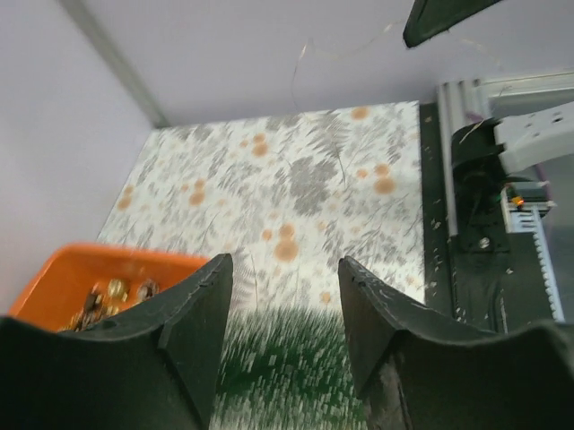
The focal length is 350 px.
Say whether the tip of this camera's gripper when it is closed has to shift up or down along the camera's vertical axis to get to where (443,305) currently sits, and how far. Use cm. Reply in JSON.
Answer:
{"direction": "down", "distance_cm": 11.1}

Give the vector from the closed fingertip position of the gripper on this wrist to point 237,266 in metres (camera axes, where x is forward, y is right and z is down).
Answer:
(0.503, -0.093, 0.070)

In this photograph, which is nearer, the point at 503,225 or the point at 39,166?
the point at 503,225

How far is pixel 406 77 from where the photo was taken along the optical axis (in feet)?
2.47

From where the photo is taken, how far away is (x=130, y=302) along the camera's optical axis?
0.66m

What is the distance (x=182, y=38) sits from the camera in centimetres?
76.3

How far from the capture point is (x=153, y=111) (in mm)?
955

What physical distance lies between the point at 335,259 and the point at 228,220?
24.5 centimetres

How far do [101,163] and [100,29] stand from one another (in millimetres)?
298

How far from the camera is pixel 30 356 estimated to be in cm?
3.8

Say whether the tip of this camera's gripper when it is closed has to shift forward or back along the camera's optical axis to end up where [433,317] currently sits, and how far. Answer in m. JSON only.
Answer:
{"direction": "back", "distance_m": 0.067}

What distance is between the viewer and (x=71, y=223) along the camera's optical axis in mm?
744

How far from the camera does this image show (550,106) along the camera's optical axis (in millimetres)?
655

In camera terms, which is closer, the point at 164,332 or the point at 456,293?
the point at 164,332

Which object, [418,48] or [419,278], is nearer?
[419,278]

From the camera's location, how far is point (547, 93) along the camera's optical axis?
2.206 ft

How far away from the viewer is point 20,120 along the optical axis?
64.0cm

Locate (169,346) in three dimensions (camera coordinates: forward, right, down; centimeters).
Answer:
(7.3, -2.5, 2.7)

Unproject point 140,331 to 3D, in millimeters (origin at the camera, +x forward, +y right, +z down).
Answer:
(67, -29, 22)

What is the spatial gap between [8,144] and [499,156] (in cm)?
79.9

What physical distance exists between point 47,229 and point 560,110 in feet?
2.88

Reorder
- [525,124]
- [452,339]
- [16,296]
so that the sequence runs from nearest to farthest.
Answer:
[452,339]
[525,124]
[16,296]

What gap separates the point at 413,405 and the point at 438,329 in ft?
0.05

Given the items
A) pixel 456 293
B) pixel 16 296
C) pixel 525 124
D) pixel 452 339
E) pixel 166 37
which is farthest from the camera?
pixel 166 37

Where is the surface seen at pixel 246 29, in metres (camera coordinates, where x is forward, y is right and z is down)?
(0.720, -0.087, -0.393)

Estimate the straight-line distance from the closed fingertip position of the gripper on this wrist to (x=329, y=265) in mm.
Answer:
461

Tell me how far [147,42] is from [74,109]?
221mm
